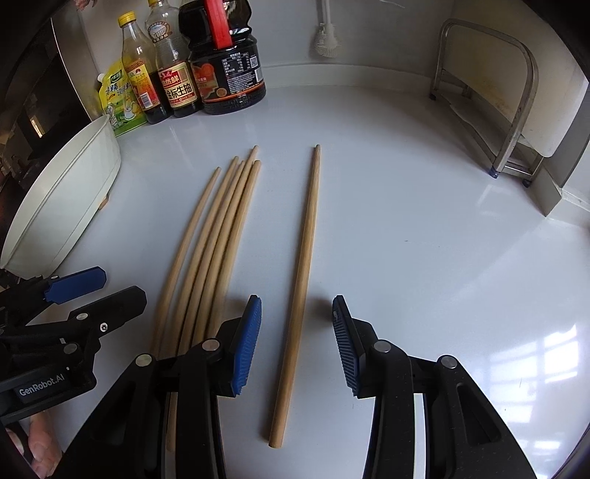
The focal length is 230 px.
How far off is the point at (482, 310) from whoever took this picture?
A: 33 cm
B: 16 cm
C: 11 cm
D: 23 cm
C
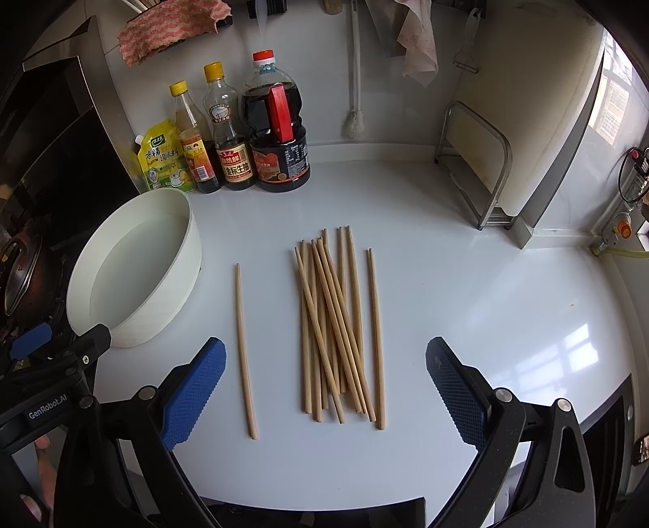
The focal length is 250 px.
How far off is the point at (386, 481) from whoever took this picture?
A: 19 cm
B: 40 cm
A
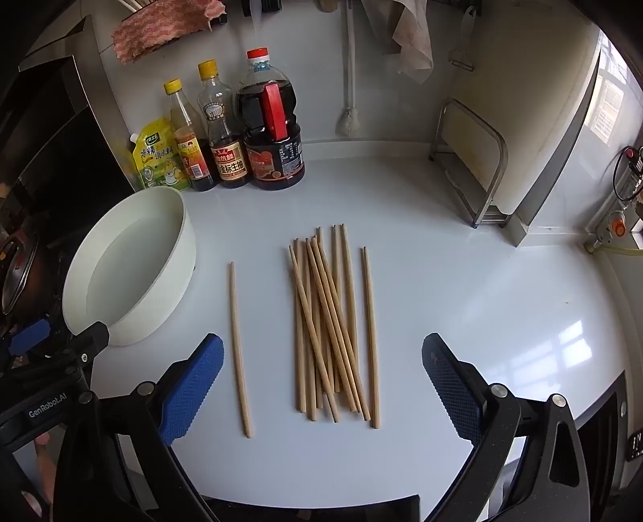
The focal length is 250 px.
How far off is the point at (359, 375) from whoever took this picture?
A: 25 cm
B: 12 cm
A
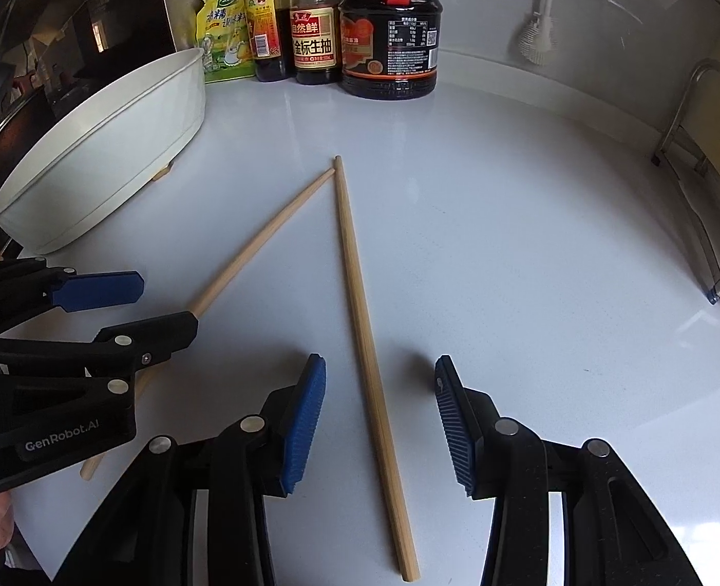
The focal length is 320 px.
How far off is the point at (366, 389) from whoever took this picture?
A: 72 cm
B: 40 cm
C: 22 cm
D: 12 cm
D
